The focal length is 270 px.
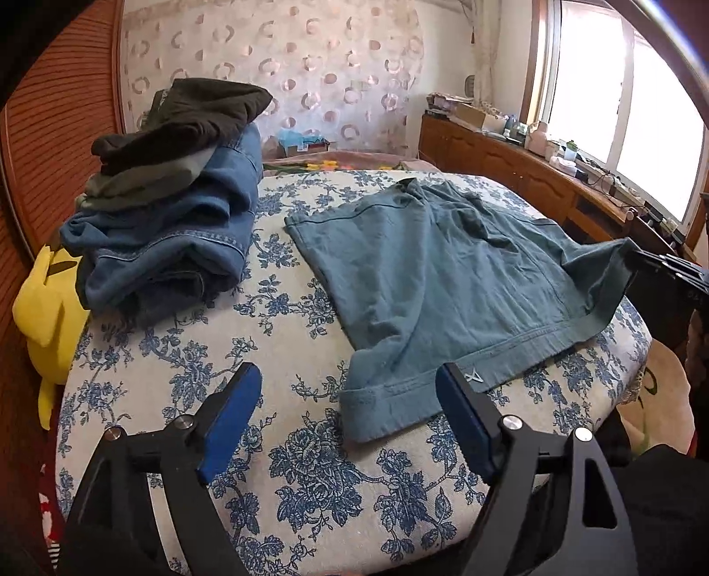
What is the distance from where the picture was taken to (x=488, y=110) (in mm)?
1456

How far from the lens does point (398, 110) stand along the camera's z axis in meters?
1.826

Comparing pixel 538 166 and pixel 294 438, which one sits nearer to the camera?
pixel 294 438

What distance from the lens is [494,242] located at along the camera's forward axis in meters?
0.287

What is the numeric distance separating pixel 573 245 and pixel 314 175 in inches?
17.60

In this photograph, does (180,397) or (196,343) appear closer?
(180,397)

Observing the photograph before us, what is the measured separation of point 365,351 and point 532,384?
13.4 cm

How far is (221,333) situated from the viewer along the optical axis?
0.185 m

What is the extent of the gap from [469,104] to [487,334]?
2.275 metres

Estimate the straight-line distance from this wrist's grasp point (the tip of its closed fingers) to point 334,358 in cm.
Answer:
4.9

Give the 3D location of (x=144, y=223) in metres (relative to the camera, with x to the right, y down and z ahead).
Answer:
(-0.166, -0.061, 0.172)

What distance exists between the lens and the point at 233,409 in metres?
0.085

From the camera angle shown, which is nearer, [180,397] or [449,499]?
[449,499]

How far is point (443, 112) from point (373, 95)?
575 millimetres

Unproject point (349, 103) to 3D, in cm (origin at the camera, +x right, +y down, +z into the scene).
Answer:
(1.8, -148.4, 172.0)

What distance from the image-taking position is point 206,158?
0.609 feet

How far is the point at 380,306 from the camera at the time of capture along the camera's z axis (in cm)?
20.1

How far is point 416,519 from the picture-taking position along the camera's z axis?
10.5cm

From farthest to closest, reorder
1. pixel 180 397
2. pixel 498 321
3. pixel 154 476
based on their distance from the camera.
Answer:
pixel 498 321
pixel 180 397
pixel 154 476

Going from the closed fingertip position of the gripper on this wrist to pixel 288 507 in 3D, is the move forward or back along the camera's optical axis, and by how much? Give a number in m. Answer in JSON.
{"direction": "back", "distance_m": 0.023}

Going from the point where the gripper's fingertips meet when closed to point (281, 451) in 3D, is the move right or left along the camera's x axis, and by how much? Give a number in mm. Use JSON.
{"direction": "left", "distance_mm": 36}

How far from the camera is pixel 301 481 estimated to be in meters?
0.120

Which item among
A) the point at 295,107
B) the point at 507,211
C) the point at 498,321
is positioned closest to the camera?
the point at 498,321

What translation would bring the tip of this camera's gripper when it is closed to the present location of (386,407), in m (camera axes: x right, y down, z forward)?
(0.022, 0.027, 0.013)

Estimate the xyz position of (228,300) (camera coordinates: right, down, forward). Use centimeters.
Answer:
(-9.6, 0.2, 20.8)

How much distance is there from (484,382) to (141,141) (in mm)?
306

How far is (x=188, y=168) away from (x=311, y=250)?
0.134 meters
